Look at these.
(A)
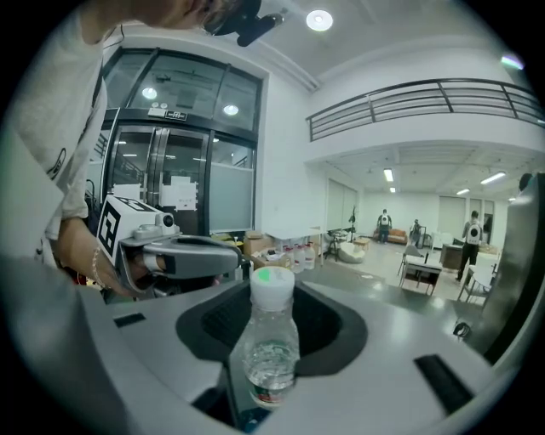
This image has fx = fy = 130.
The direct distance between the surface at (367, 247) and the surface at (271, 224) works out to 4.33 m.
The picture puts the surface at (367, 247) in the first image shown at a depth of 4.36 m.
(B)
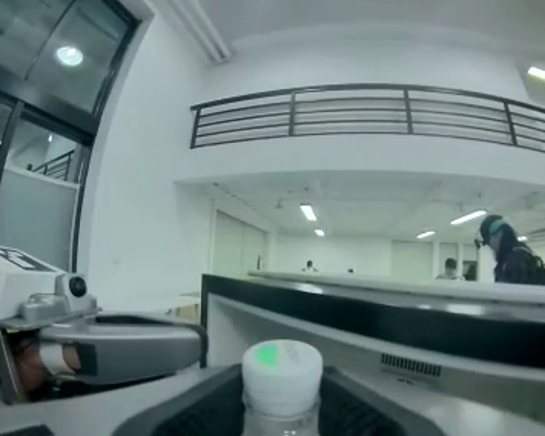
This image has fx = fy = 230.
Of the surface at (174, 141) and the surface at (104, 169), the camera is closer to the surface at (104, 169).
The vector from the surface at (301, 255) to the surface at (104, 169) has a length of 5.69 m.
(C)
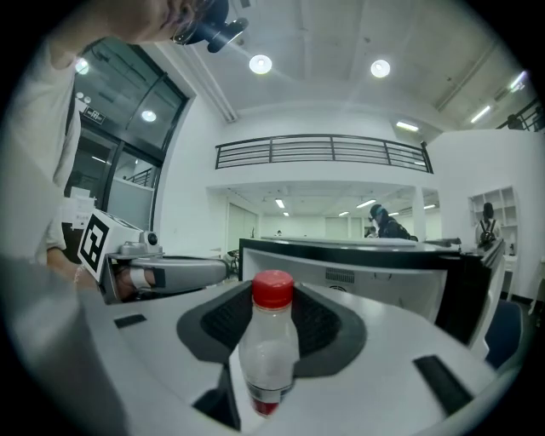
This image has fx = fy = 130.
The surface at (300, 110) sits 3.19 m from the camera.
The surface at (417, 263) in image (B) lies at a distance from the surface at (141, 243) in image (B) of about 7.02 m.
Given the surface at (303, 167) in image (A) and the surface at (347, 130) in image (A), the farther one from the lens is the surface at (303, 167) in image (A).
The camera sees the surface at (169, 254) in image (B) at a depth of 3.23 m.
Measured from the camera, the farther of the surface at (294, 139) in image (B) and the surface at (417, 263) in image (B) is the surface at (417, 263) in image (B).
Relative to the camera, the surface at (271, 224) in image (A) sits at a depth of 2.59 m.
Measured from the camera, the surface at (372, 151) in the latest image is 2.65 m away.
